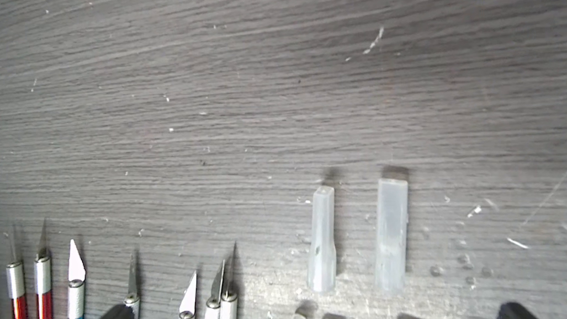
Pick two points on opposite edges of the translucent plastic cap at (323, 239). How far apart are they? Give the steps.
Actual size ≈ 4.4 cm
Edge pixels: (320, 292), (327, 186)
Apparent size = √((327 - 320)² + (292 - 186)²) = 106 px
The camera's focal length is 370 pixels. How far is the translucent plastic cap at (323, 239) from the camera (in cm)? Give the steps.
Distance from the camera = focal length · actual size / apparent size = 370 · 4.4 / 106 = 15.4 cm
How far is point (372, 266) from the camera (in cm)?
16.1
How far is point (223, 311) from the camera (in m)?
0.18
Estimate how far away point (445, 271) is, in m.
0.15
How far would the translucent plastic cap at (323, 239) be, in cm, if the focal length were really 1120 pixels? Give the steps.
Distance from the camera = focal length · actual size / apparent size = 1120 · 4.4 / 106 = 46.5 cm
